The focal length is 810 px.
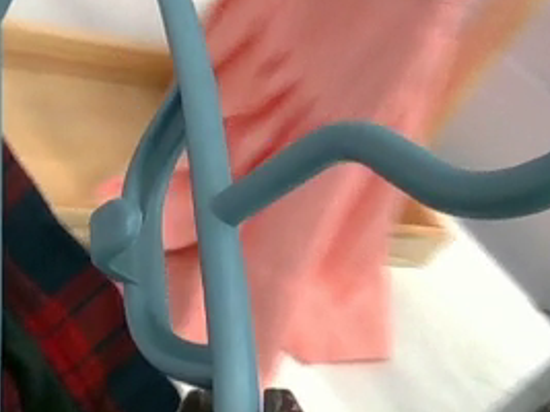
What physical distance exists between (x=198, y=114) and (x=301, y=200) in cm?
48.3

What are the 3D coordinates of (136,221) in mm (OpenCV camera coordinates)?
(-25, 3, 147)

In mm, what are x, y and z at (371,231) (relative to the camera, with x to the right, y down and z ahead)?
(85, 22, 722)

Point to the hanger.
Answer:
(198, 120)

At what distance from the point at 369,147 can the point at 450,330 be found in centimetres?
73.9

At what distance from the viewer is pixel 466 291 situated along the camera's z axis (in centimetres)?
88.4

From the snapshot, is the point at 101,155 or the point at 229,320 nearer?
the point at 229,320

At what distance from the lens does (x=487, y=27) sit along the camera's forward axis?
0.80 metres

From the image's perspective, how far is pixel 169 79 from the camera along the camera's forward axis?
2.890 ft

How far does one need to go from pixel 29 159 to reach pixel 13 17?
0.644 feet

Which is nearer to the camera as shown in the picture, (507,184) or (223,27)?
(507,184)

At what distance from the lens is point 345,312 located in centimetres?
76.5

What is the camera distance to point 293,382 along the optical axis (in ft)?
2.33

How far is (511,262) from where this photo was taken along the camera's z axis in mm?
950

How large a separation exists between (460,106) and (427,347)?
34.4 cm

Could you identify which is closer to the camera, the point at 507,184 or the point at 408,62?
the point at 507,184

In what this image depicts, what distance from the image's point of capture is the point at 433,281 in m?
0.87

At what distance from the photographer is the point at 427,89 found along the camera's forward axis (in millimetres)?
616
